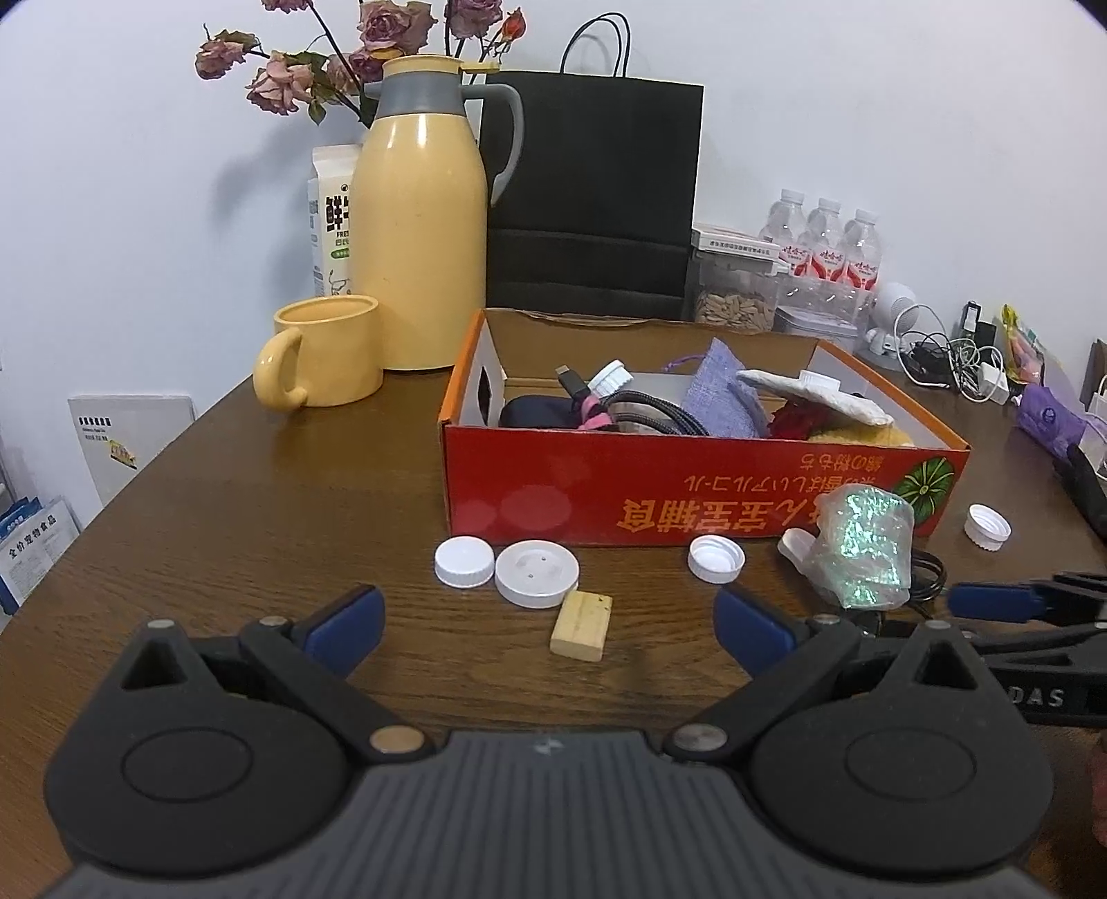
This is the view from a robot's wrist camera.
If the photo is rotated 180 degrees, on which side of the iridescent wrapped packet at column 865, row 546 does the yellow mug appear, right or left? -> right
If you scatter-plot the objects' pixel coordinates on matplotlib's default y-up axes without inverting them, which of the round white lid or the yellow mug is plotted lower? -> the yellow mug
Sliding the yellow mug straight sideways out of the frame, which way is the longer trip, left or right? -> right
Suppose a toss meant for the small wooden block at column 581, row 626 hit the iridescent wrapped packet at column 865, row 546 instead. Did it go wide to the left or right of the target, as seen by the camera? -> right
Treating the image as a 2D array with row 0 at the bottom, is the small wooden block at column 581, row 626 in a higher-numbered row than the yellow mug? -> no
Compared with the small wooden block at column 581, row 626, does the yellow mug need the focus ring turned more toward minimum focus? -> no
